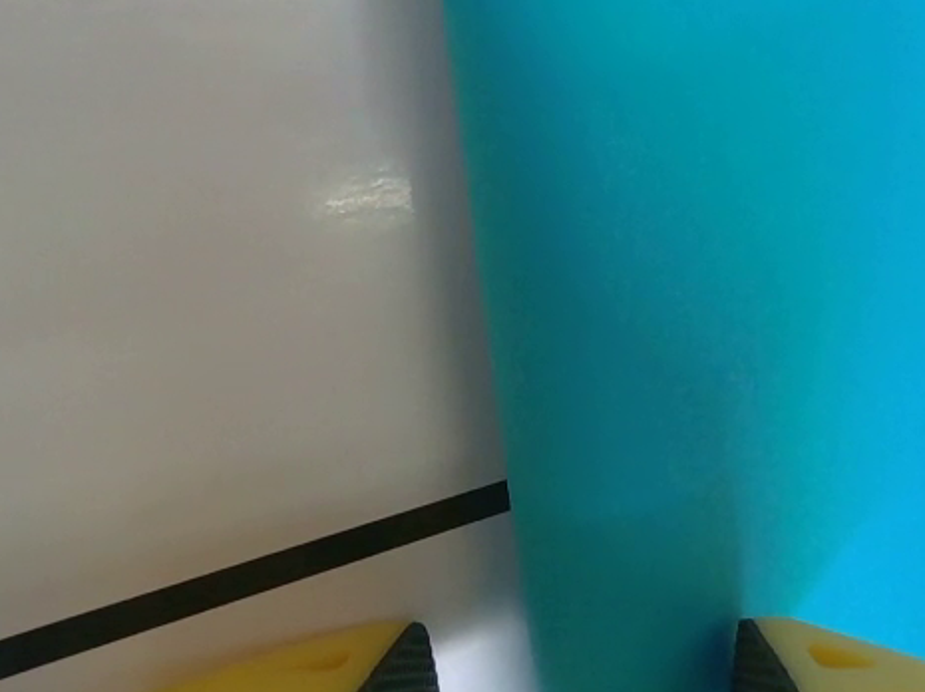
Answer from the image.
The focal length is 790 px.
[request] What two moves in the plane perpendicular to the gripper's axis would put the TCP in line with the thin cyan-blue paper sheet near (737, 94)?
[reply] Right 1.7cm / up 6.1cm.
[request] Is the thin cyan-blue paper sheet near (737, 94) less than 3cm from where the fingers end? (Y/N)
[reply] N.
